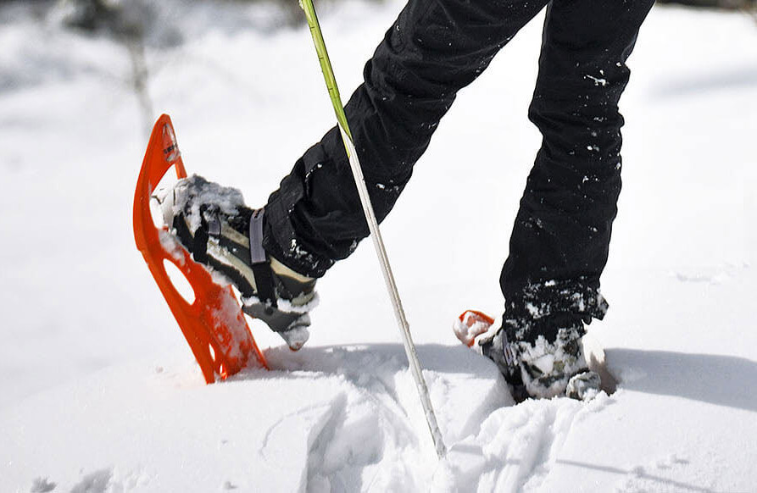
The spot at (297,414) from the black binding strap at (260,260), distance (m)? Number only. 0.22
The spot at (414,57) from the hiking boot at (239,255), distance (m)? Number only. 0.37
The spot at (711,376) from the spot at (297,394), distance (m)? Number only. 0.52
what depth is the hiking boot at (239,255) at
Give it in m. Number only. 1.47
